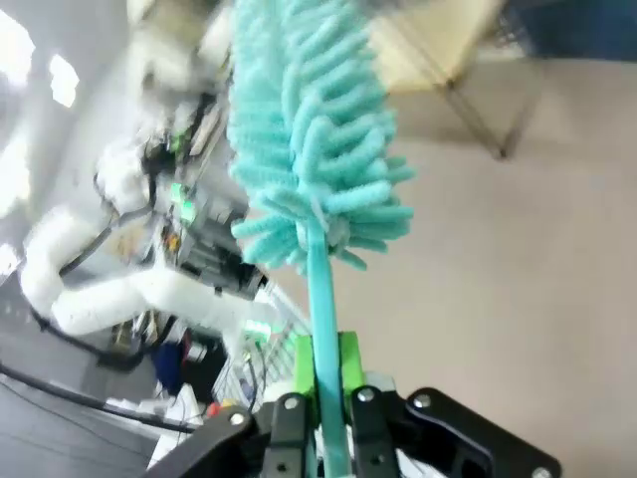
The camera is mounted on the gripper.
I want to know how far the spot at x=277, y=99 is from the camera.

15.5cm

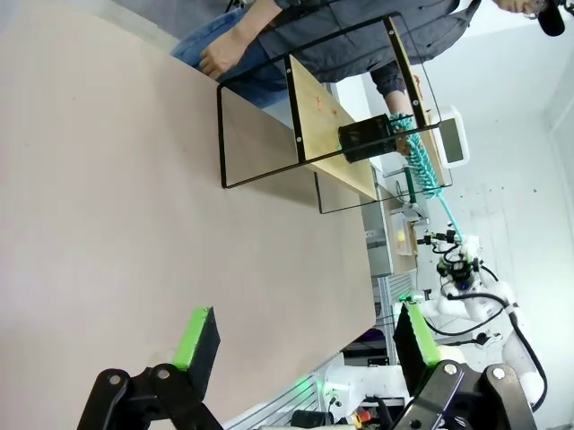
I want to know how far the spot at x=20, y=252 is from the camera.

24.2cm

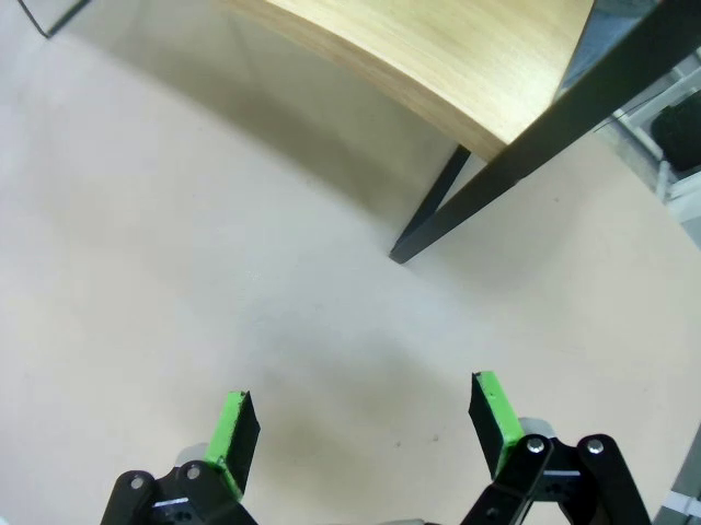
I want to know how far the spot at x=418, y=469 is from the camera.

24.3cm

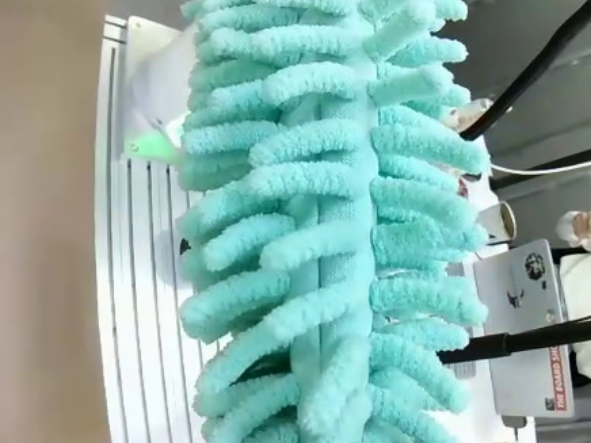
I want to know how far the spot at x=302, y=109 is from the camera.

10.2cm

